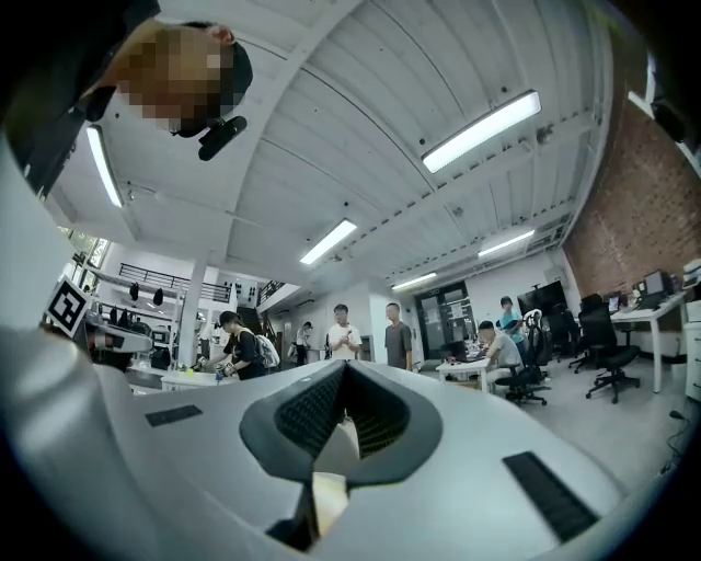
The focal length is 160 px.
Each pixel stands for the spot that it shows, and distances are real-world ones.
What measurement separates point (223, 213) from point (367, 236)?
2209 mm

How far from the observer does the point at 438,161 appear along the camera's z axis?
1163 mm

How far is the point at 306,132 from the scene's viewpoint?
1.214 metres

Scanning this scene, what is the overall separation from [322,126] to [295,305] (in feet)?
17.552

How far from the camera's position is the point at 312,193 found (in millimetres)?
1897

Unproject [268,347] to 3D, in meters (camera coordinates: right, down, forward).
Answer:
(-0.922, 0.795, 1.710)

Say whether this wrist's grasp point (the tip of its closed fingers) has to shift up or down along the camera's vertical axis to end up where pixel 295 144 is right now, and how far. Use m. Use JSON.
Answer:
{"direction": "up", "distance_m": 1.367}

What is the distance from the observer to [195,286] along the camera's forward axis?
7.878 ft

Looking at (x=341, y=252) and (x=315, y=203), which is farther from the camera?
(x=341, y=252)

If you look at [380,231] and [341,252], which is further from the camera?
[341,252]

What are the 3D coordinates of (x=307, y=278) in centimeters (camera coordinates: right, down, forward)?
(-105.1, 0.3, 405.7)

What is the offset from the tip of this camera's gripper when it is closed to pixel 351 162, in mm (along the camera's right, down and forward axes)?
(26, -1296, 1452)

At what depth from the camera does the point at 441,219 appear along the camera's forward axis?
7.978ft

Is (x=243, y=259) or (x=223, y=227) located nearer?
(x=223, y=227)

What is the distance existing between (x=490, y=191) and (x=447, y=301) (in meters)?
3.439

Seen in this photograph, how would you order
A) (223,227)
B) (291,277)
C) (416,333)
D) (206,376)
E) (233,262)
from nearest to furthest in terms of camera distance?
(206,376)
(223,227)
(233,262)
(291,277)
(416,333)

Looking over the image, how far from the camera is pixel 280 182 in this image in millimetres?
1693

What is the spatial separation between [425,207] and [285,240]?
227.8cm

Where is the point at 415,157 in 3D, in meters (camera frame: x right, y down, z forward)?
(0.719, -1.317, 1.484)

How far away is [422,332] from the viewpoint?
15.700ft

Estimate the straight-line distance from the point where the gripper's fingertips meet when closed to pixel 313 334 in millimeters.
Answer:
5090

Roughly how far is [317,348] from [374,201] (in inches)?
164.33

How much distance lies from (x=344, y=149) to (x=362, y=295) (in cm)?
324.5

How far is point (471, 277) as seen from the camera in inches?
158.91

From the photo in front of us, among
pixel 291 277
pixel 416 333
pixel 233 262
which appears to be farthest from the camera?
pixel 416 333

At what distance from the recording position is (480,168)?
4.844 ft

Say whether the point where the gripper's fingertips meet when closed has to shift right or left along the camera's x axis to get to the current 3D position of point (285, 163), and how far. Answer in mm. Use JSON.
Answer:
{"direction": "left", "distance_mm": 673}
